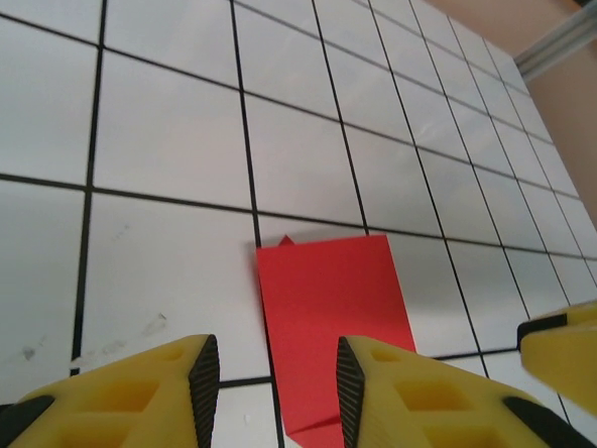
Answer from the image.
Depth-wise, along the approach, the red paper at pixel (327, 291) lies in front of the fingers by 13.7 centimeters.
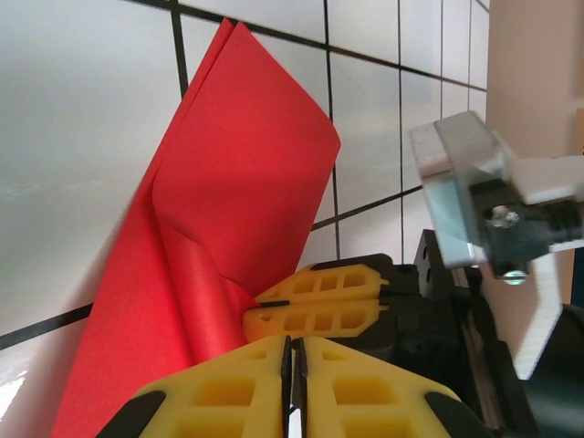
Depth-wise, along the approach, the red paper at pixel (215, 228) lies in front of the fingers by 6.8 centimeters.
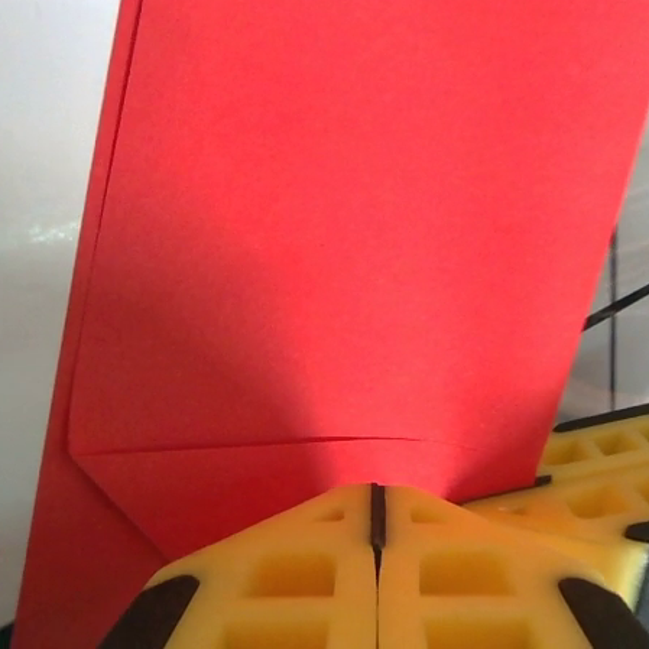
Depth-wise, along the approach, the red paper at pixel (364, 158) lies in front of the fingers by 2.5 centimeters.
